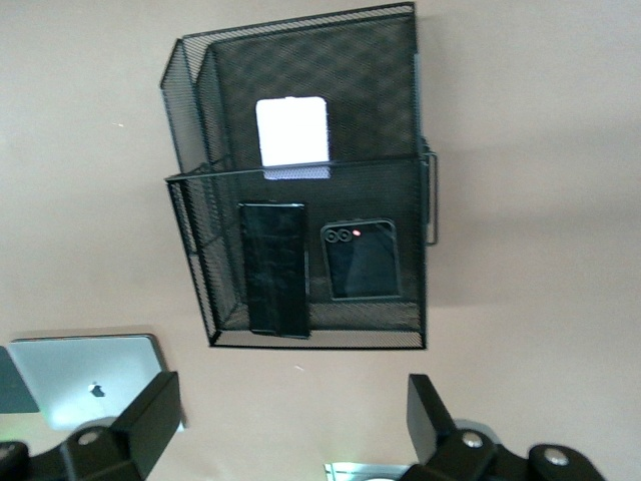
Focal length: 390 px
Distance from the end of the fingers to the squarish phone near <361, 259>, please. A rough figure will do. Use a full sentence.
From the fingertips, the distance to the squarish phone near <361, 259> comes to 0.23 m.
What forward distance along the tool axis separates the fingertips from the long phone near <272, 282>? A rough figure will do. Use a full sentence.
The forward offset of the long phone near <272, 282> from the gripper's fingertips along the gripper's axis is 0.25 m.
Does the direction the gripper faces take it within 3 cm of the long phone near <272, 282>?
no
